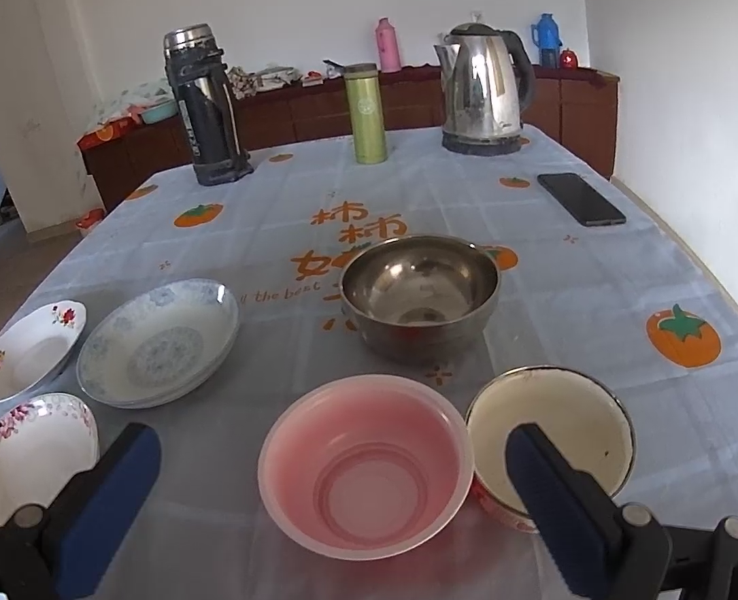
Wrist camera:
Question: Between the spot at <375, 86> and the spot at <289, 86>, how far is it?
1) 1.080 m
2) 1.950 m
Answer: 2)

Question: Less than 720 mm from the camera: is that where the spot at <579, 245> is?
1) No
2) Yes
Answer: 2)

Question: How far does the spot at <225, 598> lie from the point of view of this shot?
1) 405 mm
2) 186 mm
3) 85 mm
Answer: 2)

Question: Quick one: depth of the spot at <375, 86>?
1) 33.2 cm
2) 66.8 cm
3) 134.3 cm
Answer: 2)

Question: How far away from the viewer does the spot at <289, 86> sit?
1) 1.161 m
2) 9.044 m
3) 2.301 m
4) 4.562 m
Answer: 3)

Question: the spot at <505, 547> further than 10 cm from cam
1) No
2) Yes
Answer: 2)

